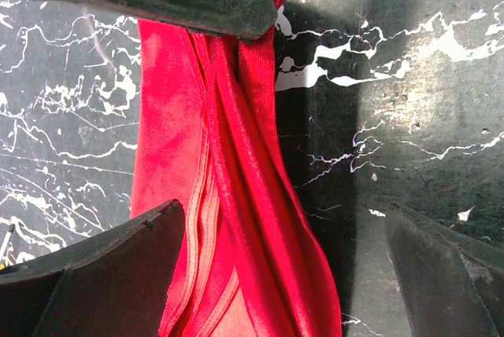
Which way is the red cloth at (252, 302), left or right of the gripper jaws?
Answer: Left
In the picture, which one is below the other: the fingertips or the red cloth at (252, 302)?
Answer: The red cloth at (252, 302)
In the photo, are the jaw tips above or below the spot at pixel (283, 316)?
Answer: Above
